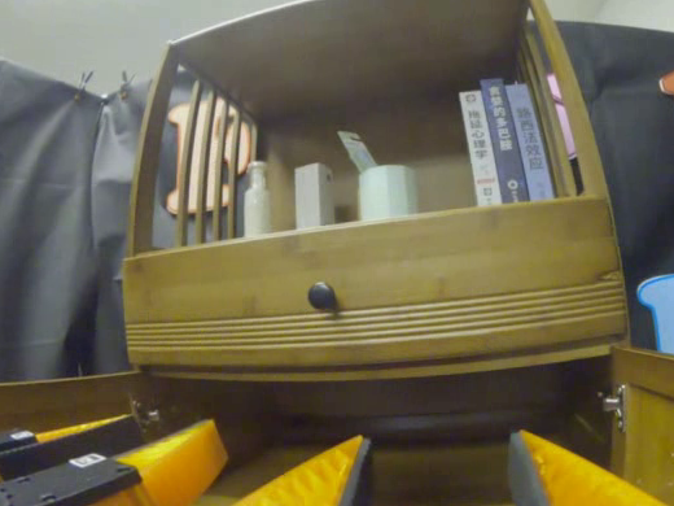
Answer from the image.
The spot at x=456, y=20: less than 93 cm from camera? Answer yes or no. yes
Find the distance between the spot at x=398, y=125 and the camera. 74.6 cm
Say the depth of the spot at x=315, y=435. 70.3 cm
what depth is the spot at x=665, y=478 at 20.9 cm
Nearer to camera: the spot at x=101, y=266, or the spot at x=567, y=60? the spot at x=567, y=60
What is the depth value of the spot at x=336, y=44? 60.7 cm
What's the as-the-crow-flies distance from the spot at x=665, y=478 to the spot at x=456, y=20? 71.7 cm
